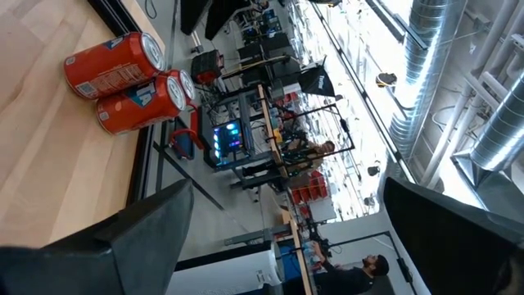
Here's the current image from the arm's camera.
Input: What's one of the red cans's width? A rough figure will do. Tell me briefly.
Output: Somewhere near 7 cm.
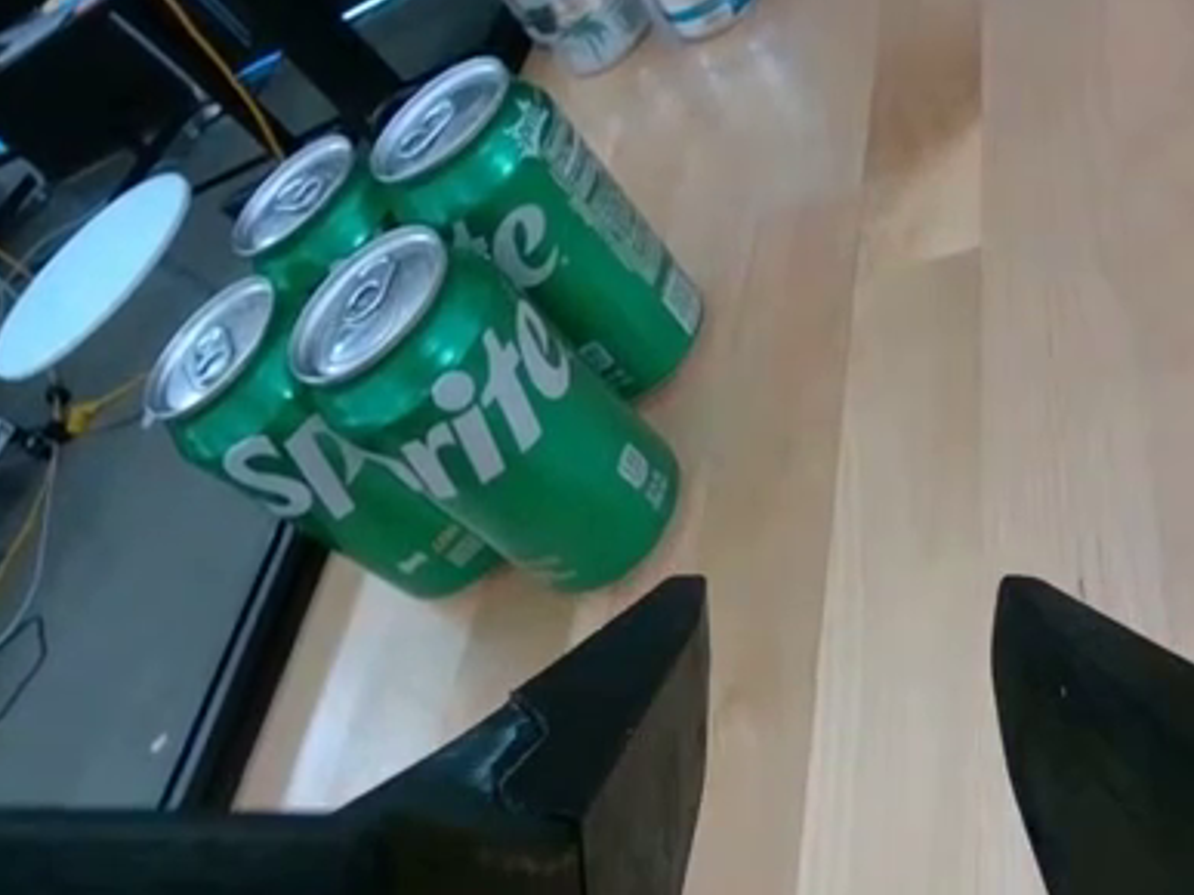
Input: What's one of the green cans's width? A rough figure will do. Tell me briefly.
Output: Somewhere near 6 cm.
